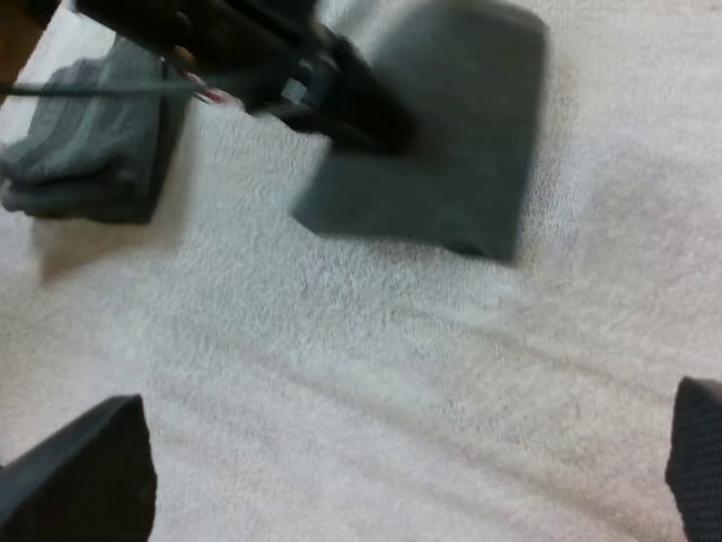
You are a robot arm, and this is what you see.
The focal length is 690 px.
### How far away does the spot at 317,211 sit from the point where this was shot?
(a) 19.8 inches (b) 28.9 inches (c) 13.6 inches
a

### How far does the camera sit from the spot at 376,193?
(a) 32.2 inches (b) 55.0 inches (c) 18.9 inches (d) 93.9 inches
c

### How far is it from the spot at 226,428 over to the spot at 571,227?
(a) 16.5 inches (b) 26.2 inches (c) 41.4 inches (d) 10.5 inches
d

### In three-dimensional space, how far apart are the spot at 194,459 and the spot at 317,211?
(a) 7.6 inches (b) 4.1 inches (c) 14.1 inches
a

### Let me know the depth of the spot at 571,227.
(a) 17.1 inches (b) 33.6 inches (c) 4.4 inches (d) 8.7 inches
a

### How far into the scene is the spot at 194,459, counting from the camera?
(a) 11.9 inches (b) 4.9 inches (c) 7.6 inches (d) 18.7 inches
d

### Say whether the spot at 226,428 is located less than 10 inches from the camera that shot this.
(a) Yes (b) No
b

